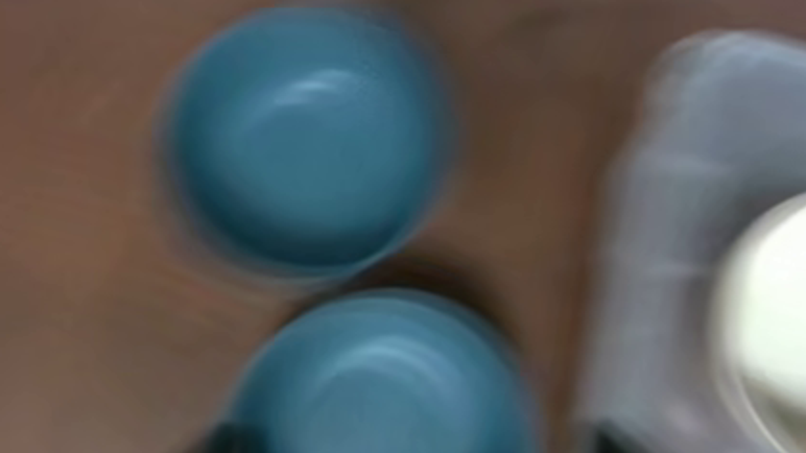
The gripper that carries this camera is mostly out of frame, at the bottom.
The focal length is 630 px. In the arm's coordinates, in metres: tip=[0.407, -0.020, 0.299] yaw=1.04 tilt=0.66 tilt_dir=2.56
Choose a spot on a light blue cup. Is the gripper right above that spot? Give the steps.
Light blue cup: pixel (382, 411)
Where the gripper would land: (377, 381)
Offset right in the image ≈ 0.004 m
Offset up in the image ≈ -0.019 m
Image right, in the arm's axes = (cos(yaw), sin(yaw)) = (cos(1.04), sin(1.04)) = (0.506, 0.862)
Image up, in the arm's axes = (-sin(yaw), cos(yaw)) = (-0.862, 0.506)
Move = offset right · image right + offset up · image up = 0.004 · (0.506, 0.862) + (-0.019) · (-0.862, 0.506) = (0.018, -0.006) m
New position = tip + move = (0.407, -0.020) + (0.018, -0.006) = (0.425, -0.026) m
Length of the move = √(0.018² + (-0.006)²) = 0.019 m
Lined up (within 0.02 m)? 0.019 < 0.02, so yes
